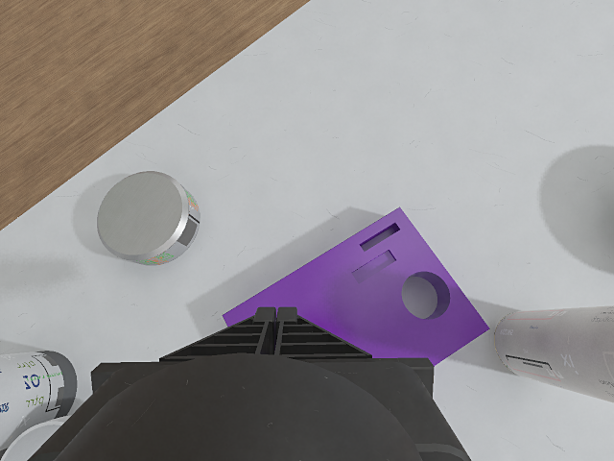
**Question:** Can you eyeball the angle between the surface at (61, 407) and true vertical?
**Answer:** Around 1°.

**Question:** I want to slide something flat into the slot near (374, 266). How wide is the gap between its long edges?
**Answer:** Around 0.4 in.

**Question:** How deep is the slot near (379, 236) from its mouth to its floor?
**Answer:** Around 0.6 in.

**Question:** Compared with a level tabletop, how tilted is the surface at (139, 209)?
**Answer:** Around 0°.

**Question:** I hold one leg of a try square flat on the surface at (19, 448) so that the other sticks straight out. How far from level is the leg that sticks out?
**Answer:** Around 2°.

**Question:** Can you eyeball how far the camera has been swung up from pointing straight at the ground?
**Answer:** Around 16°.

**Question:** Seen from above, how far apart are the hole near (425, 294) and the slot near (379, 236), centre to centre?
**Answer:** Around 2.3 in.

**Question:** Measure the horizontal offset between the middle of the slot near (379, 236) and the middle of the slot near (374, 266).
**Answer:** Around 1.0 in.

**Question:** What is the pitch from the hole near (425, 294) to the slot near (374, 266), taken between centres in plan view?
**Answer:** Around 1.8 in.

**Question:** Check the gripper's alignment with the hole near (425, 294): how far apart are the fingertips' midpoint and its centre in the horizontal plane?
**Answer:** Around 4.1 in.

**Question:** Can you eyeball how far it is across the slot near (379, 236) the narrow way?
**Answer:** Around 0.3 in.

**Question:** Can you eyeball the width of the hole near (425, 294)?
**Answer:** Around 1.5 in.

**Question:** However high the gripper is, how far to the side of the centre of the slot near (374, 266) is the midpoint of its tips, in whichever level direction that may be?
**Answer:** Around 3.0 in.

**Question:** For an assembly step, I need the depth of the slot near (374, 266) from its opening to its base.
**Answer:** Around 0.2 in.

